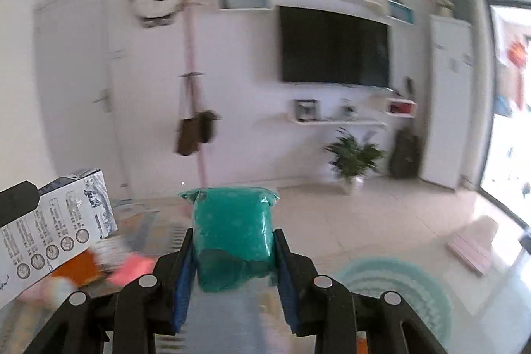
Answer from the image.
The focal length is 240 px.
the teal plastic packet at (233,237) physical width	1.4 inches
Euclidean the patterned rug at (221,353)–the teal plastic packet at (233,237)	7.6 inches
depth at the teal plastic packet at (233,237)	3.9 inches
